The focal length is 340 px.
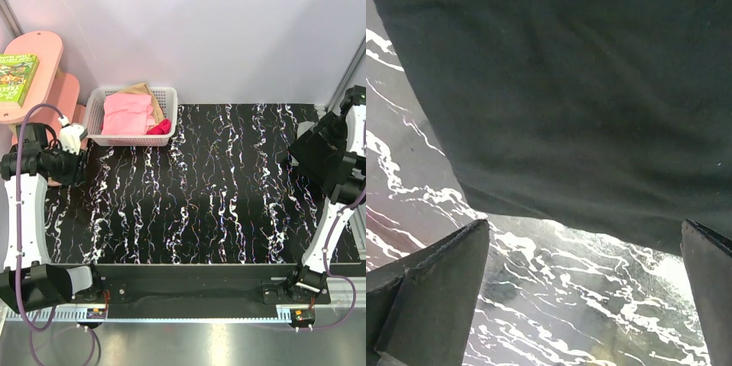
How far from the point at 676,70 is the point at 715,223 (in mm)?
80

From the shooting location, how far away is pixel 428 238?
14.09 inches

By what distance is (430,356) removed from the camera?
0.10 meters

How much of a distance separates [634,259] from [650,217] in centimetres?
13.5

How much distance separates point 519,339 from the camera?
18.17 inches

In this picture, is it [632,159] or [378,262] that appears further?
[378,262]

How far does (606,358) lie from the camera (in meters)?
0.44

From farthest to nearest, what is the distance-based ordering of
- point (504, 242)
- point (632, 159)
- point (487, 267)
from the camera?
point (487, 267) → point (504, 242) → point (632, 159)

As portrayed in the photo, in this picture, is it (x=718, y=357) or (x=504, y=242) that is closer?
(x=718, y=357)

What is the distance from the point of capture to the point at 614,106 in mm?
150

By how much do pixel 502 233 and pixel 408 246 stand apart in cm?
12.3

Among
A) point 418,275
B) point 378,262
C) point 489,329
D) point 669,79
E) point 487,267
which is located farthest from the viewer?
point 489,329

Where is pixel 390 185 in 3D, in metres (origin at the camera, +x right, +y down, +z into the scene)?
(-0.142, 0.002, 0.320)

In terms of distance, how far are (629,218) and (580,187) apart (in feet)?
0.11

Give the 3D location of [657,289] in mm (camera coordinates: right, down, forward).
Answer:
(106, 105, 318)

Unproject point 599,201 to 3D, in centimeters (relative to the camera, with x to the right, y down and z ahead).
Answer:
(2.7, 1.0, 17.7)

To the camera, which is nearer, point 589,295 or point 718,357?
point 718,357

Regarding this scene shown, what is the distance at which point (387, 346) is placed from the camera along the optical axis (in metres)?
0.08

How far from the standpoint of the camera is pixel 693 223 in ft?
0.43

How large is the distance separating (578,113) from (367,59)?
16.8 cm

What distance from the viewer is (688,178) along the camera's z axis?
15.7cm

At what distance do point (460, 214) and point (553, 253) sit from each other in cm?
9.3

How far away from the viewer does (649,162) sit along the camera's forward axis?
15.7 centimetres
